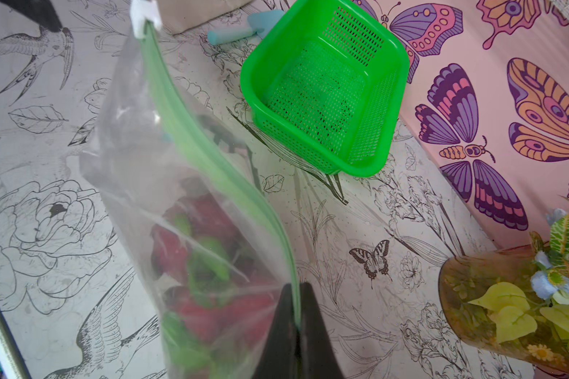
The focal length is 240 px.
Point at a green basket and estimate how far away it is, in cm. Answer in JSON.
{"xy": [325, 73], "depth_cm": 56.3}
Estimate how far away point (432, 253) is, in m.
0.487
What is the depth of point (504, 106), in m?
0.481
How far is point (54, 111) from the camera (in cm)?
33.3
